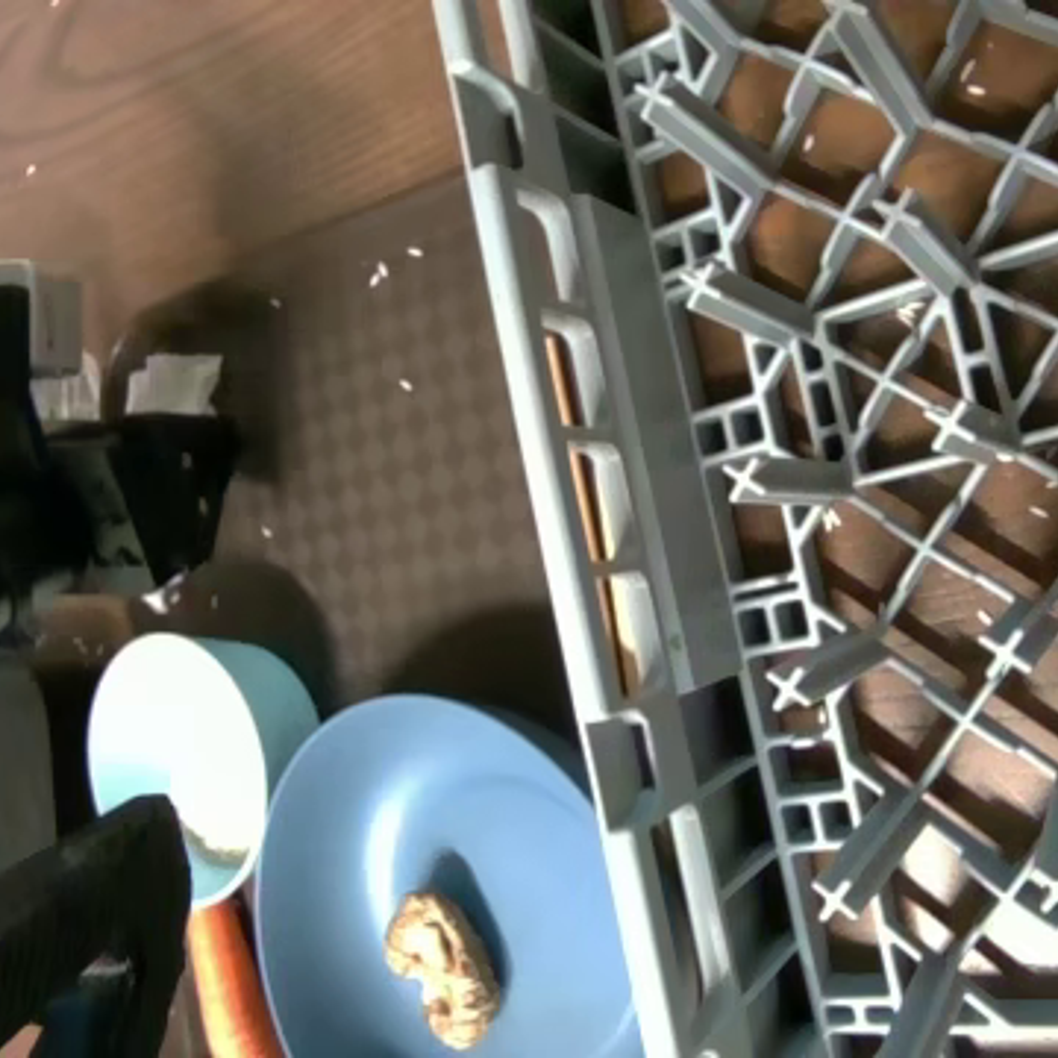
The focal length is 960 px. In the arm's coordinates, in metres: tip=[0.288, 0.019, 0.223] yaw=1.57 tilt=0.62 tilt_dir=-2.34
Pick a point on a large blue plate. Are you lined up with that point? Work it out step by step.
Large blue plate: pixel (424, 803)
Where the gripper would land if lowered straight down: (984, 638)
Offset right in the image ≈ -0.224 m
Offset up in the image ≈ -0.085 m
Image right, in the arm's axes = (cos(yaw), sin(yaw)) = (cos(1.57), sin(1.57)) = (0.001, 1.000)
Image up, in the arm's axes = (-sin(yaw), cos(yaw)) = (-1.000, 0.001)
Move = offset right × image right + offset up × image up = -0.224 × (0.001, 1.000) + (-0.085) × (-1.000, 0.001) = (0.085, -0.224) m
Target = tip + move = (0.288, 0.019) + (0.085, -0.224) = (0.373, -0.205) m
Distance to move = √(0.085² + (-0.224)²) = 0.240 m
Lined up (within 0.02 m)? 0.240 ≥ 0.02, so no
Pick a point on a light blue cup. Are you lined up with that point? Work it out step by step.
Light blue cup: pixel (204, 715)
Where the gripper would land if lowered straight down: (984, 638)
Offset right in the image ≈ -0.339 m
Offset up in the image ≈ -0.057 m
Image right, in the arm's axes = (cos(yaw), sin(yaw)) = (cos(1.57), sin(1.57)) = (0.001, 1.000)
Image up, in the arm's axes = (-sin(yaw), cos(yaw)) = (-1.000, 0.001)
Move = offset right × image right + offset up × image up = -0.339 × (0.001, 1.000) + (-0.057) × (-1.000, 0.001) = (0.057, -0.339) m
Target = tip + move = (0.288, 0.019) + (0.057, -0.339) = (0.345, -0.320) m
Distance to move = √(0.057² + (-0.339)²) = 0.344 m
Lined up (within 0.02 m)? 0.344 ≥ 0.02, so no
